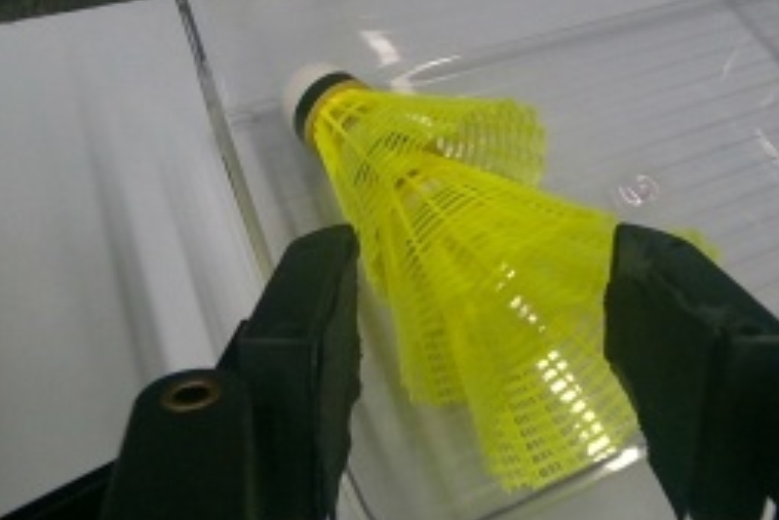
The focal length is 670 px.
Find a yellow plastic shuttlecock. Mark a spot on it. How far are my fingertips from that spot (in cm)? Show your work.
Where the fingertips would meet: at (479, 285), depth ≈ 11.2 cm
Yellow plastic shuttlecock: at (484, 253), depth ≈ 12.9 cm
Forward = object depth − fingertip depth = 12.9 − 11.2 = 1.7 cm
Right of the fingertips ≈ 0.3 cm
Down from the fingertips ≈ -0.5 cm
Distance = √(forward² + right² + down²) = √(1.7² + 0.3² + (-0.5)²) = 1.8 cm
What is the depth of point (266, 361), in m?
0.074
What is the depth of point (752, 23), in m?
0.284
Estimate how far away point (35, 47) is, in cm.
23.2
